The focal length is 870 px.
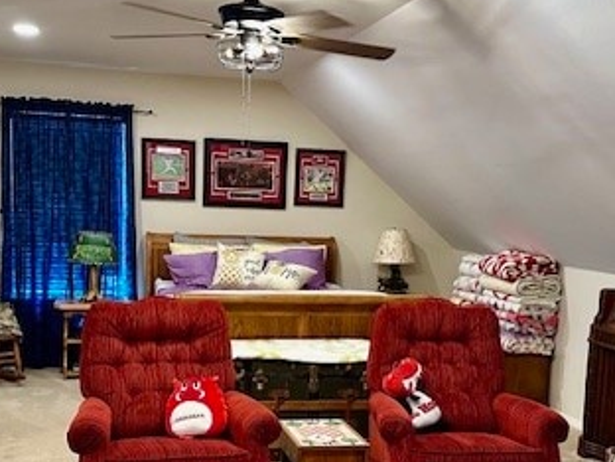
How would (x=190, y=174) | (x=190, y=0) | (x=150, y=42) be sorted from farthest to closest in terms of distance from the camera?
(x=190, y=174) > (x=150, y=42) > (x=190, y=0)

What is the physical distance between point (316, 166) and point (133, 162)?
1.63 m

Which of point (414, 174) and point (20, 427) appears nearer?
point (20, 427)

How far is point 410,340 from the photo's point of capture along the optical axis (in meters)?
4.13

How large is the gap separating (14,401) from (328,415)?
2447 millimetres

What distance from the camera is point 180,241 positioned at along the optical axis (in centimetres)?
750

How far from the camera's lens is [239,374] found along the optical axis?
4.75 m

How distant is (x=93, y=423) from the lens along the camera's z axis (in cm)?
328

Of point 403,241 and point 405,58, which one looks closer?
point 405,58

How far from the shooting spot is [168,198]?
7631mm

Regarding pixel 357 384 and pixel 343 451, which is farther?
pixel 357 384

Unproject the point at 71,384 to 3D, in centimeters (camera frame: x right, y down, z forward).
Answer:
(-183, 119, 669)

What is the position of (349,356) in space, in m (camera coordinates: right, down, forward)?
(0.24, 0.72, 4.93)

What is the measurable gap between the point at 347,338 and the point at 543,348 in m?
1.50

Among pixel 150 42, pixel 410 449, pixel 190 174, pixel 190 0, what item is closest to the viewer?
pixel 410 449

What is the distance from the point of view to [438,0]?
4.45 m

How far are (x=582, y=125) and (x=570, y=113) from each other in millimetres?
84

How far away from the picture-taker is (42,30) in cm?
587

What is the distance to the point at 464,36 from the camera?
4.57 metres

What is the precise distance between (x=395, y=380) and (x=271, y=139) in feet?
14.0

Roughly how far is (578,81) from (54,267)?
4.76 m

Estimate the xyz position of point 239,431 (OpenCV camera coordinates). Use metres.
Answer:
(-0.28, 0.82, 3.48)

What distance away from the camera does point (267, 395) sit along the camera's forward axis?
189 inches
